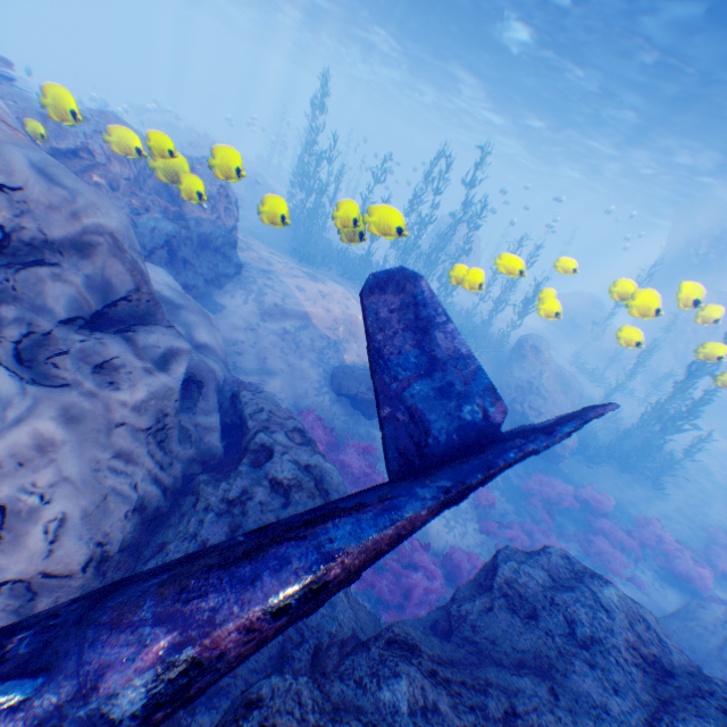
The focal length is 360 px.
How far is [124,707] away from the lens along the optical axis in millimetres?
2174

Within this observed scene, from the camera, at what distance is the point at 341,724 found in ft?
8.36

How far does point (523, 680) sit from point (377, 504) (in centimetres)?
244

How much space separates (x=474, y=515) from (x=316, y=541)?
10.2 m

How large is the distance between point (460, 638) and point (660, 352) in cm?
2896

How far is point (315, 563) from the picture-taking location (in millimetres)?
2693

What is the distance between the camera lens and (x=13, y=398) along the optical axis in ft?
12.0

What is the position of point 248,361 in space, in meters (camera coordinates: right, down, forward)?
(-3.17, -0.05, 9.98)

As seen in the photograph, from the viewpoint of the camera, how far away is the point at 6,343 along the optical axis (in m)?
3.80

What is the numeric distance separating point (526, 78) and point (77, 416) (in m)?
26.5

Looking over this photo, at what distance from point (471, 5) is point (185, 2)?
50350mm

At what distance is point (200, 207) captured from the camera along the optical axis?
10.4 metres

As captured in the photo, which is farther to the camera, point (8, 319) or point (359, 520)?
point (8, 319)

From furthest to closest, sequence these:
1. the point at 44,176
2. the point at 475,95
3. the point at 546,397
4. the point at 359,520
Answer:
the point at 475,95 > the point at 546,397 > the point at 44,176 > the point at 359,520

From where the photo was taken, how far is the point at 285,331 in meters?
11.4

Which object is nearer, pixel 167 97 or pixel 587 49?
pixel 587 49

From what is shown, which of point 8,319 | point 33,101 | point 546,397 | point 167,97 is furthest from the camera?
point 167,97

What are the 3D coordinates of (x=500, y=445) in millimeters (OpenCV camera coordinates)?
(1441, 867, 3826)

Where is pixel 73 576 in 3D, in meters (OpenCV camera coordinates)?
(-2.91, 2.14, 3.65)

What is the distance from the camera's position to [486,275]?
41.7 metres

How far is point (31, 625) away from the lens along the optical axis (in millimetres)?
2523

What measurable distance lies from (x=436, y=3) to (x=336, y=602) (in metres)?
23.9

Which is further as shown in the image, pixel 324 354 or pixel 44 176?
pixel 324 354
